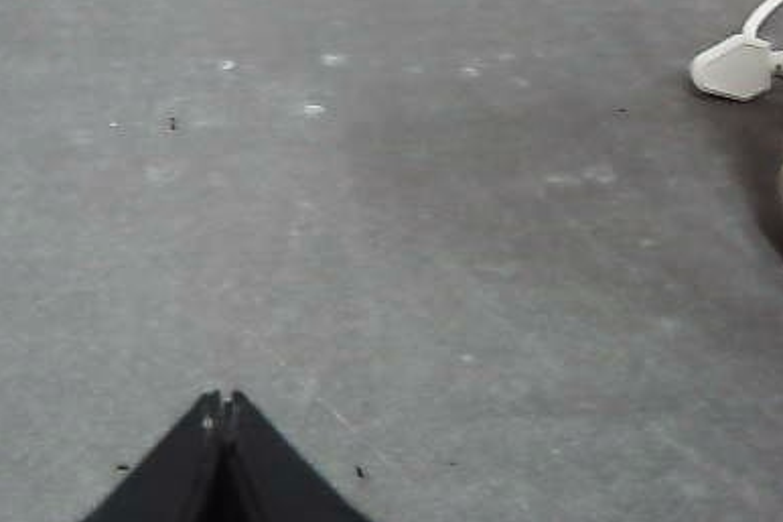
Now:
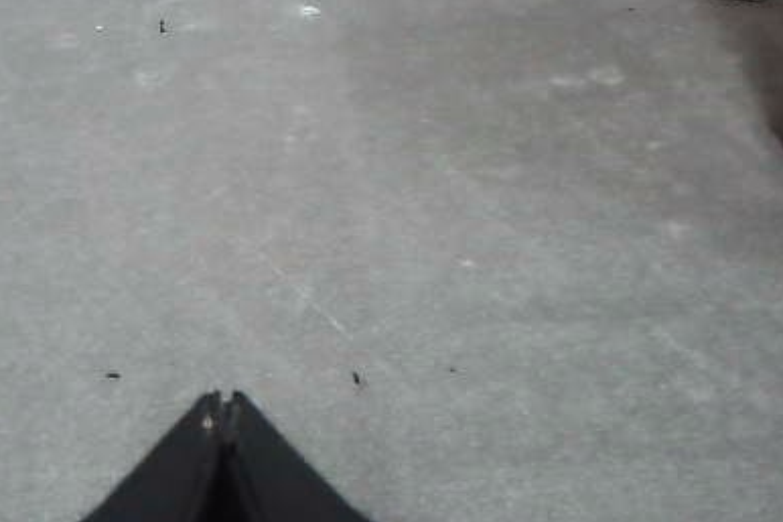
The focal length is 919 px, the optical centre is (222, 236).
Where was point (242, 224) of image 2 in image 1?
[248, 317]
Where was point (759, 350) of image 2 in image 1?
[751, 446]
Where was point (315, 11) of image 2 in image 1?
[320, 109]
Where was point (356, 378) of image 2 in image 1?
[359, 472]
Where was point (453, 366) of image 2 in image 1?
[453, 460]
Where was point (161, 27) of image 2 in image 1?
[172, 124]
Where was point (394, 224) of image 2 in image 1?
[396, 318]
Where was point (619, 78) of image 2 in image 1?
[612, 176]
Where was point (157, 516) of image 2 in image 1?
on the gripper
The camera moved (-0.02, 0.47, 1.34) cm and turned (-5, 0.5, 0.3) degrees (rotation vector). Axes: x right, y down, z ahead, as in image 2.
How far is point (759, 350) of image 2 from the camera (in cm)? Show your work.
Match in image 1: (751, 446)
Lens distortion: small
With the camera's turn undone = (751, 446) rotated by (5, -0.5, -0.3) degrees = (733, 360)
Disparity in x = 733 − 759 = -26 px
Pixels from centre = 733 − 222 = 511 px
Depth = (focal length × move right − pixels from centre × move ahead) / disparity = (919 × (-0.02) − 511 × 1.34) / (-26) = (-18.38 − 684.74) / (-26) = -703.12 / (-26) = 27.0 cm
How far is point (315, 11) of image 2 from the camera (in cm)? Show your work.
Match in image 1: (320, 109)
Lens distortion: small
With the camera's turn undone = (320, 109) rotated by (5, -0.5, -0.3) degrees = (313, 26)
Disparity in y = 26 − 11 = 15 px
Pixels from centre = 26 − 236 = -210 px
Depth = (focal length × move down − pixels from centre × move ahead) / disparity = (919 × 0.47 − (-210) × 1.34) / 15 = (431.93 − (-281.4)) / 15 = 713.33 / 15 = 47.6 cm
